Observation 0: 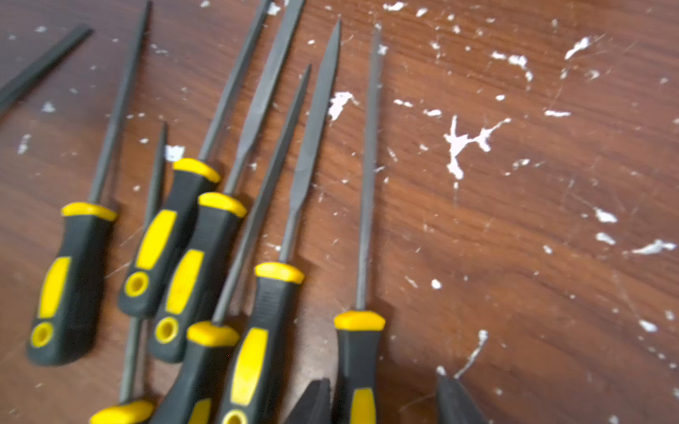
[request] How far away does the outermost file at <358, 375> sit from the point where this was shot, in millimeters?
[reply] 93
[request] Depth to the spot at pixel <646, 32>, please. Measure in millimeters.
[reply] 121
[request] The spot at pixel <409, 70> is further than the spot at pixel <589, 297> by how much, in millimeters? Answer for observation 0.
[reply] 43
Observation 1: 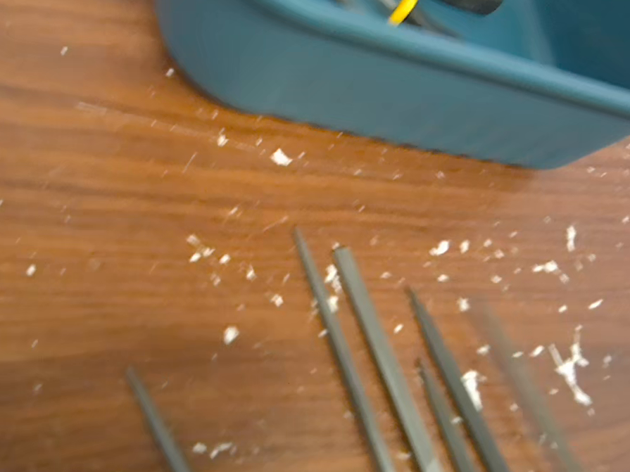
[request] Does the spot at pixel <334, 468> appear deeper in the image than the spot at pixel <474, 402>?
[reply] Nope.
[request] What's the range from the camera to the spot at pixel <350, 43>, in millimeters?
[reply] 147
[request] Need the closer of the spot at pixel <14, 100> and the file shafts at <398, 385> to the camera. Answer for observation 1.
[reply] spot at pixel <14, 100>
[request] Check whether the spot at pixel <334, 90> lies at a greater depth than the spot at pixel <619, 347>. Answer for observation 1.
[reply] Nope.
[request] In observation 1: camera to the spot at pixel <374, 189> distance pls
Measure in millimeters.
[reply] 211
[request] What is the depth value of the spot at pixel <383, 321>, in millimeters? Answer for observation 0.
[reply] 102
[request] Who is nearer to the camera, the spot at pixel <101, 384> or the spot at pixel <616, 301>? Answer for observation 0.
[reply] spot at pixel <616, 301>
